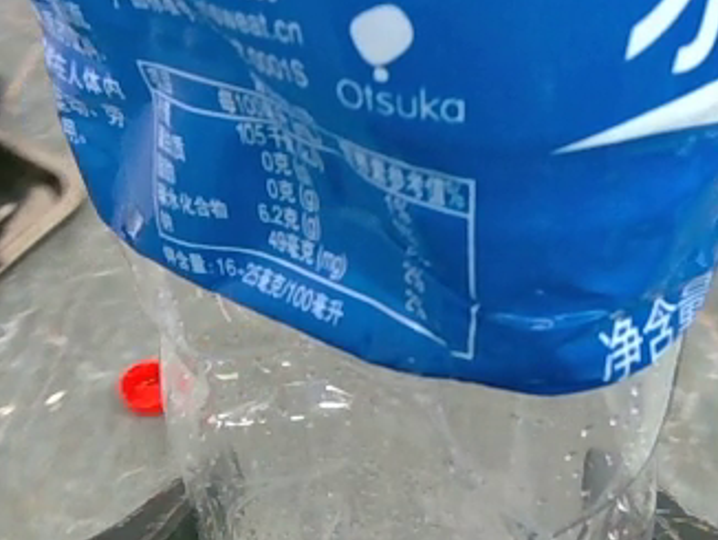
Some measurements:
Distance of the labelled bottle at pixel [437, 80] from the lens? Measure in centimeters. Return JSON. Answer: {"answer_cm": 5.8}
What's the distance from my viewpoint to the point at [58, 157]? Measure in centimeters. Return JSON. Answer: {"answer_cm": 59.0}
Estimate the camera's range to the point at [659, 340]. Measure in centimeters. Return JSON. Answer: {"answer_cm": 7.2}
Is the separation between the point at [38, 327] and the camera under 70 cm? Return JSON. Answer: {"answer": true}
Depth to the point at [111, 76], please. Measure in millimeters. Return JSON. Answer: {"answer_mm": 72}
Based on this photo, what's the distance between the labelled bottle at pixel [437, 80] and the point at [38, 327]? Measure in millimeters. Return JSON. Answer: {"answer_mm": 484}
